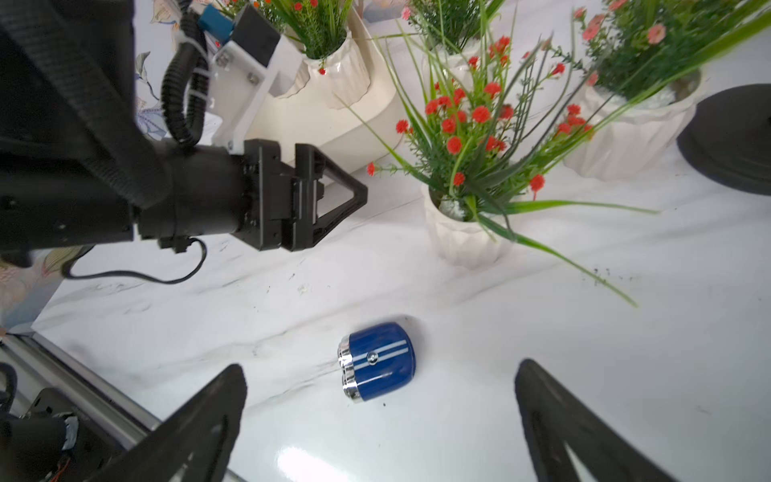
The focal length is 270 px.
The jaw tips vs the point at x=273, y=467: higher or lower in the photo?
higher

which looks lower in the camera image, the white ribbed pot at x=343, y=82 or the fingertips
the fingertips

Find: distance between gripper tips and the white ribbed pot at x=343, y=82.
approximately 42.3 cm

